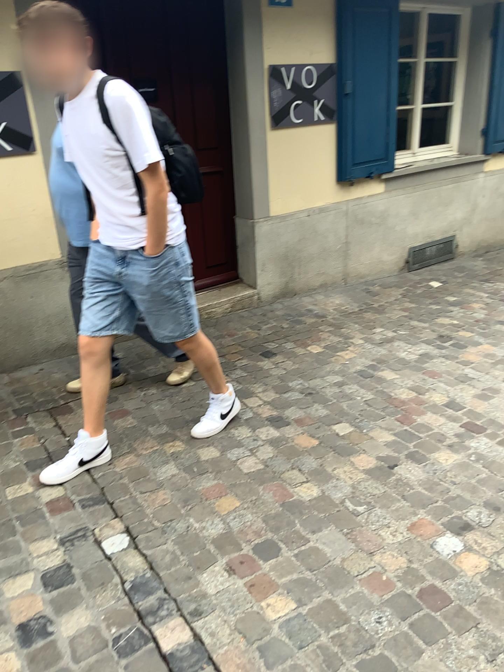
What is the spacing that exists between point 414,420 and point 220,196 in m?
2.08

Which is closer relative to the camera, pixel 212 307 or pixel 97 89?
pixel 97 89

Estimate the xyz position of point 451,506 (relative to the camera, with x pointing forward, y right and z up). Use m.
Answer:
(2.04, 0.73, -0.65)

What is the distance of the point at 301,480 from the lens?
2201 millimetres

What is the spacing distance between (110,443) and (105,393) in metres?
0.28

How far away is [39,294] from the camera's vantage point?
3092mm

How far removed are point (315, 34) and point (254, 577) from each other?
3.38 meters

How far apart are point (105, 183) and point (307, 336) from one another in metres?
2.06

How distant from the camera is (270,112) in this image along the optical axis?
3742 millimetres

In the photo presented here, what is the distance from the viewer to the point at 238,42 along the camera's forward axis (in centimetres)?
360

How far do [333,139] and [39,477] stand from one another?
3265 mm

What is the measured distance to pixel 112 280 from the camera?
206 centimetres

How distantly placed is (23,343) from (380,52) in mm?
3149

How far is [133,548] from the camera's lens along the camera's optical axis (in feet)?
6.06

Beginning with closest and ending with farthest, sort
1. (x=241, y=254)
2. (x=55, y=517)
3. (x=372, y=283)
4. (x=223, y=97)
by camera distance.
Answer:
(x=55, y=517)
(x=223, y=97)
(x=241, y=254)
(x=372, y=283)

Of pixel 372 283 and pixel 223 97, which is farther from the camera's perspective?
pixel 372 283

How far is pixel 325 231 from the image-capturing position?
4.41 meters

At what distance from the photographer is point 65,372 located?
3082 millimetres

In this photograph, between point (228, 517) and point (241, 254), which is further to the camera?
point (241, 254)

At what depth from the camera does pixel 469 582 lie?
5.60 feet

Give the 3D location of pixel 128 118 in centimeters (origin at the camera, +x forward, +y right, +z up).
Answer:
(177, -39, 67)

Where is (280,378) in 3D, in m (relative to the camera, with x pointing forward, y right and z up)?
(3.06, 0.16, -0.27)

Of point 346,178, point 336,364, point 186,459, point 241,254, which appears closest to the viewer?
point 186,459
